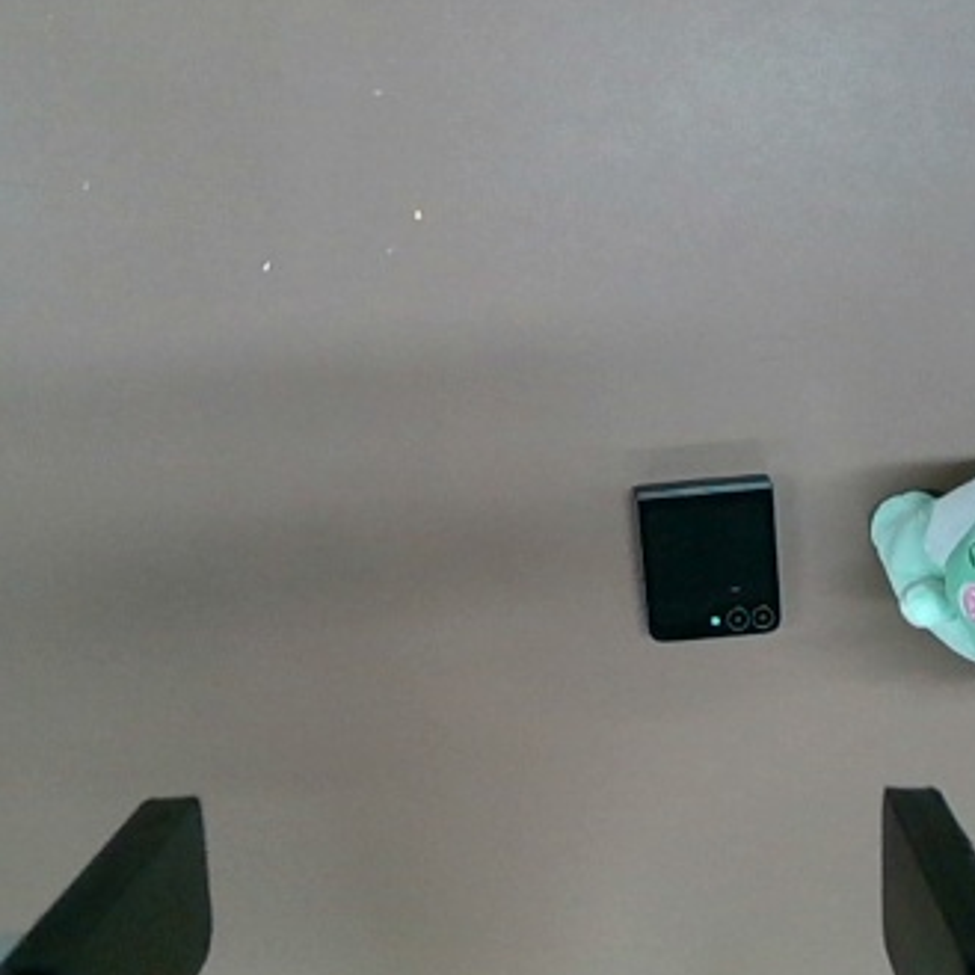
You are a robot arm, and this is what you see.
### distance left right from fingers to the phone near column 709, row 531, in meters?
right by 0.061 meters

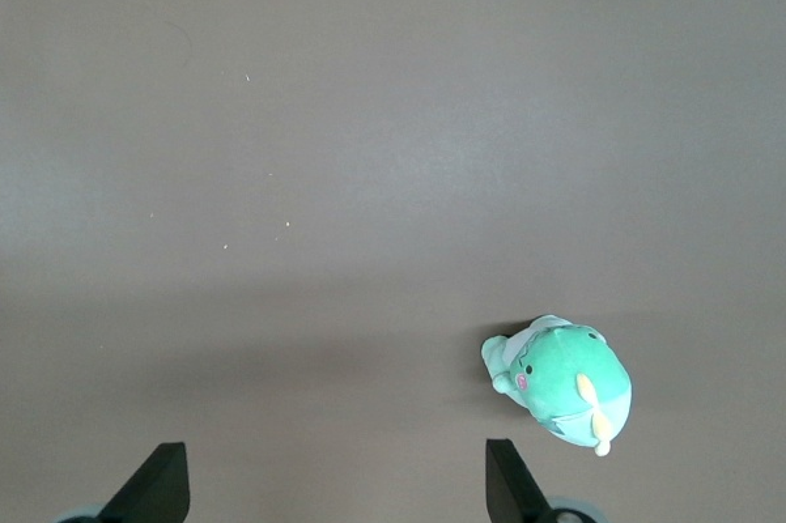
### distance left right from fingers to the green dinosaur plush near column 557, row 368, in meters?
right by 0.181 meters

